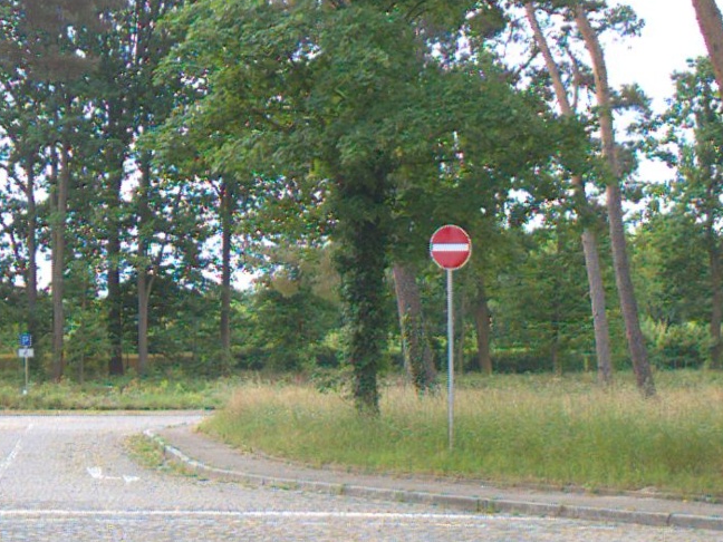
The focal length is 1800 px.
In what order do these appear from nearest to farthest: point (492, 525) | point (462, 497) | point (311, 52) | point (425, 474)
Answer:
point (492, 525) → point (462, 497) → point (425, 474) → point (311, 52)

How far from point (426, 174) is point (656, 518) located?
1404cm

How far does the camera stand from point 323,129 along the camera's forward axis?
28.4 meters

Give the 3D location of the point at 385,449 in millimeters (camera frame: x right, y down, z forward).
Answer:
(343, 2470, 26286)

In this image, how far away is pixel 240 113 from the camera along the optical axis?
30.2 metres

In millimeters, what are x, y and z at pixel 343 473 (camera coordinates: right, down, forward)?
(-260, 2775, 25972)

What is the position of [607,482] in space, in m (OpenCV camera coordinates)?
(2.96, 2.45, 22.28)

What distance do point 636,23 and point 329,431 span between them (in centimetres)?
3555

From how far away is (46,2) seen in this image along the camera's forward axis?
42068mm

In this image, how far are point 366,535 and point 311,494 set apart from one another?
17.7ft

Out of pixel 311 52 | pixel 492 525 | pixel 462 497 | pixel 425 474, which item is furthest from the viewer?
pixel 311 52

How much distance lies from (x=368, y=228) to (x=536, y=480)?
27.6 ft

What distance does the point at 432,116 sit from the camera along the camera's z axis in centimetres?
2699

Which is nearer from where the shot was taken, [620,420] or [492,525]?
[492,525]

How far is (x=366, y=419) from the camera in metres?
28.1

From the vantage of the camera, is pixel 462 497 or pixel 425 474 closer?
pixel 462 497

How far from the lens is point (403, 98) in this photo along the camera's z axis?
27547 mm

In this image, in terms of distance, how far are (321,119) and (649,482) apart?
1014 centimetres

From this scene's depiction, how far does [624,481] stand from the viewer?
72.5 ft

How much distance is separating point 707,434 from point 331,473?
5.87 m

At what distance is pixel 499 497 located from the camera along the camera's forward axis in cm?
2167

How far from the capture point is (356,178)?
97.2 feet
